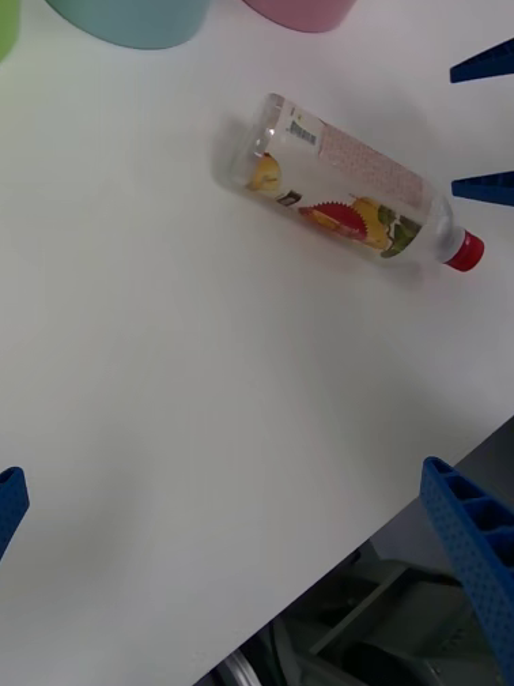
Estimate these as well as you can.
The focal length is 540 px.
<question>how far away is the surface at <329, 56> from the camera in this shot
Report lengths in cm. Round it.</question>
<answer>~51 cm</answer>
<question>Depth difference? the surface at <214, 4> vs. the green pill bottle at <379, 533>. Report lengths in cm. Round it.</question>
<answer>I don't see the green pill bottle anywhere in the frame.</answer>
<question>Say the depth of the surface at <33, 293>. Report lengths in cm. Round it.</question>
<answer>~32 cm</answer>
